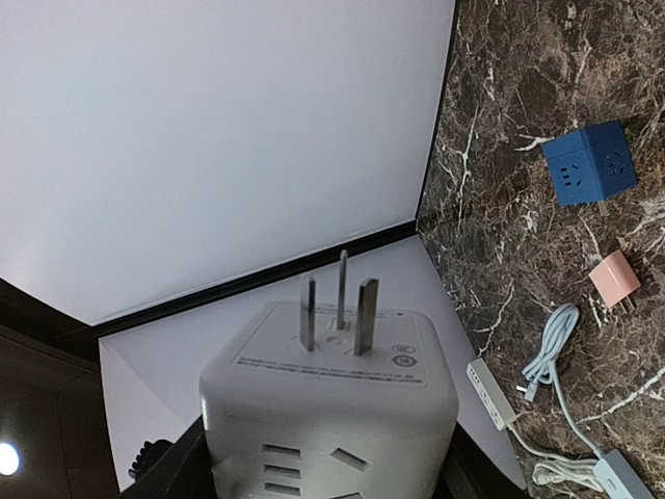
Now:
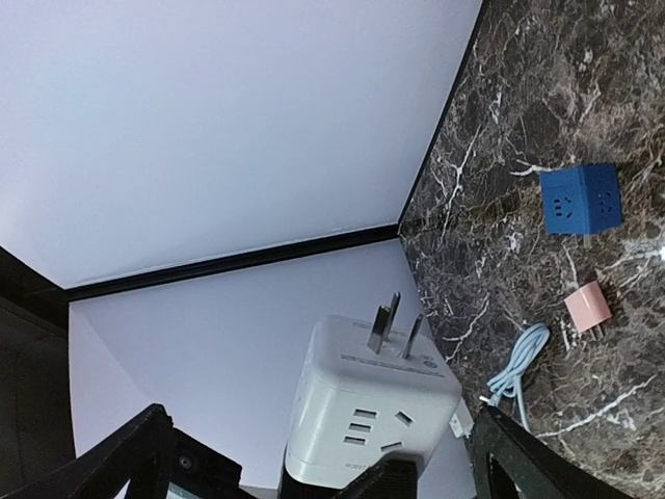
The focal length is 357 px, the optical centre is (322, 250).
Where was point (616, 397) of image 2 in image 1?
[657, 372]
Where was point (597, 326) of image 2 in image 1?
[627, 298]
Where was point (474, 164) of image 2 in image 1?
[478, 147]
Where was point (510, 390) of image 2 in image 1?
[547, 376]
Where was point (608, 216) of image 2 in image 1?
[621, 178]
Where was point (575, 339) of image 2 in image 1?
[606, 315]
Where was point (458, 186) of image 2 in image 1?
[466, 172]
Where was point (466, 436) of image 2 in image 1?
[508, 428]
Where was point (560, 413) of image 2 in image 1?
[600, 394]
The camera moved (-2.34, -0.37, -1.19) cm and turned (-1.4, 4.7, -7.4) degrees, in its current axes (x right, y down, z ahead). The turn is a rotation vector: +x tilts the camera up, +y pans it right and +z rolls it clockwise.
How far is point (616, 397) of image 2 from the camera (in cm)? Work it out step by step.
In image 1: (657, 372)
Lens distortion: too large to triangulate
Depth by eye ≈ 26.9 cm
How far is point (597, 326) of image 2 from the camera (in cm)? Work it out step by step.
In image 1: (627, 298)
Lens distortion: too large to triangulate
Depth by eye ≈ 29.8 cm
